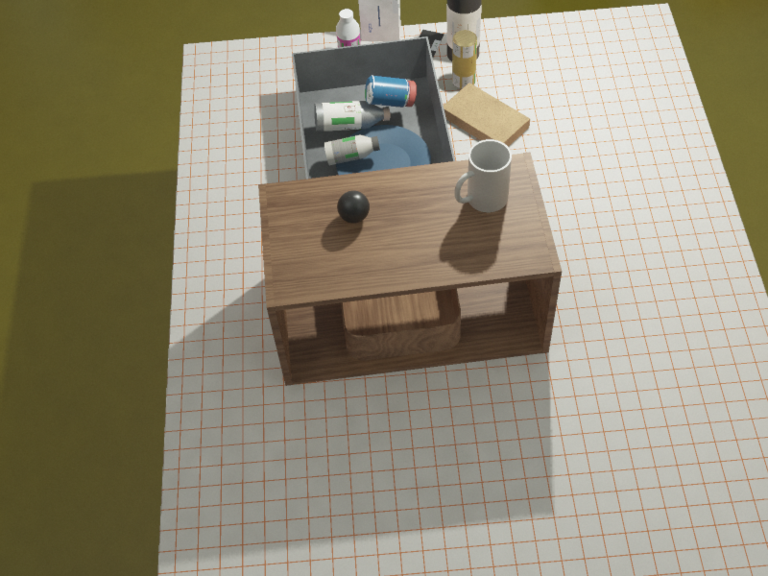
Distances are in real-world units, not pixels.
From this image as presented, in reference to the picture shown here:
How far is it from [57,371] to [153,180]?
25.88 inches

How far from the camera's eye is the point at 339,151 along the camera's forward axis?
222.3 centimetres

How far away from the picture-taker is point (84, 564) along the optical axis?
7.975 ft

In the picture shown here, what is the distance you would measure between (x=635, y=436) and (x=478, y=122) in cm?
78.3

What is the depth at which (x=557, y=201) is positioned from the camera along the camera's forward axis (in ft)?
7.230

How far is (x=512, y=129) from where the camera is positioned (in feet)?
7.494

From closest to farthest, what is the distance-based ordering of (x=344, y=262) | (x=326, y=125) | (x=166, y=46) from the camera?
(x=344, y=262) → (x=326, y=125) → (x=166, y=46)

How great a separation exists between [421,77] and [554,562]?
1159 mm

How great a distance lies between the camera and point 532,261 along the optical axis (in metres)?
1.795

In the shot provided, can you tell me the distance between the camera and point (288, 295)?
1.778 m

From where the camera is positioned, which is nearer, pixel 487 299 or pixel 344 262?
pixel 344 262

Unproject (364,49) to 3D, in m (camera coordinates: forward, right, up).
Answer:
(2.330, -0.043, 0.524)

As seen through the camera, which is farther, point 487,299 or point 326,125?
point 326,125

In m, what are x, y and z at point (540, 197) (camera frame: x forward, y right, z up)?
(1.873, 0.277, 0.160)

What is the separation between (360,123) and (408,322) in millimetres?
497

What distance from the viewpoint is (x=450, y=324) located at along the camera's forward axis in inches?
75.95

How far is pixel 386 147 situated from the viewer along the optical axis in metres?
2.300
